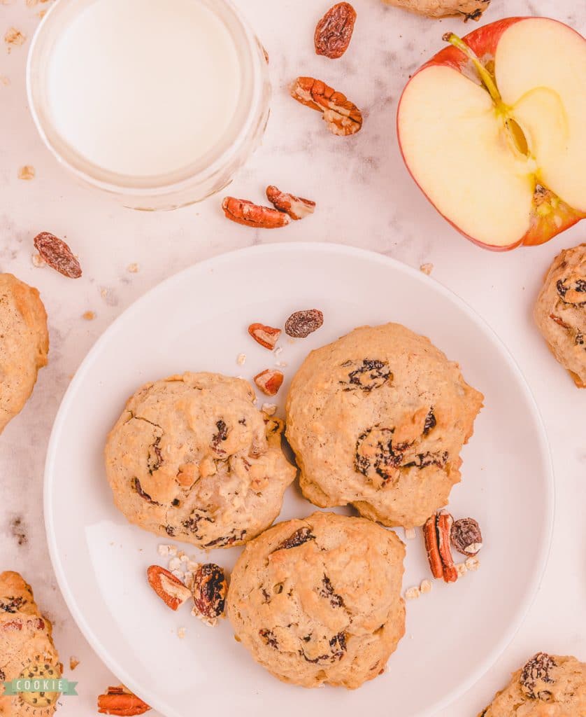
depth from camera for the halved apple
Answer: 39.0 centimeters.
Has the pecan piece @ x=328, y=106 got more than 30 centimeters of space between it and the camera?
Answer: Yes.
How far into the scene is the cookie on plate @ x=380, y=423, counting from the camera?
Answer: 39.2 centimeters.
